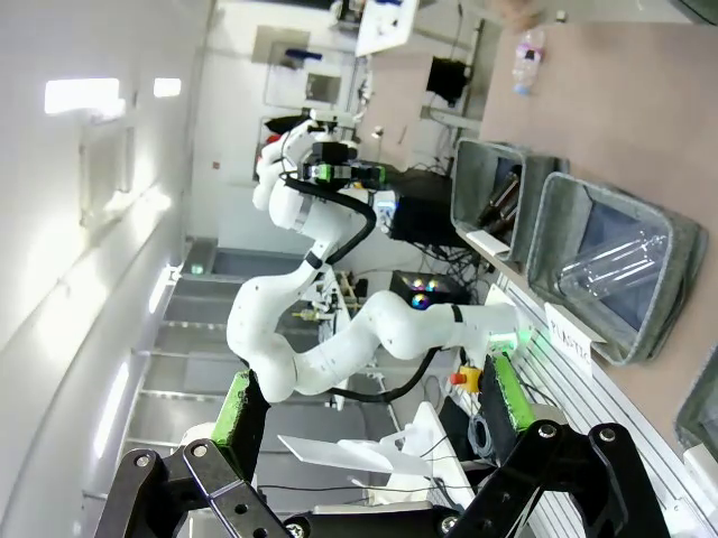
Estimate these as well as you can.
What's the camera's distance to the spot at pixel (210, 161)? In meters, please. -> Roughly 5.601 m
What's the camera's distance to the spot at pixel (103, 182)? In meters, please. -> Roughly 2.596 m
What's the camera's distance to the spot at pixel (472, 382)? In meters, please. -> Roughly 1.174 m
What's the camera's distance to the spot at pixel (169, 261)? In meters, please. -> Roughly 4.945 m
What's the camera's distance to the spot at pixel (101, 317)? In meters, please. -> Roughly 2.726 m
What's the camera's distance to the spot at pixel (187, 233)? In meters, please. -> Roughly 5.934 m
